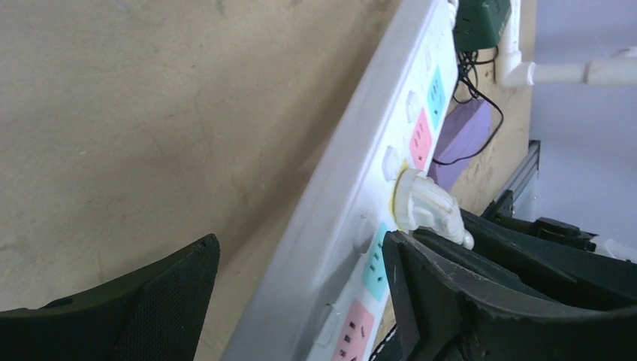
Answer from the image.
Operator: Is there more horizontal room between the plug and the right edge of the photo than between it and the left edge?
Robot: No.
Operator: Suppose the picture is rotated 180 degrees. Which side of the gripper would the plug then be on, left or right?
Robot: Left.
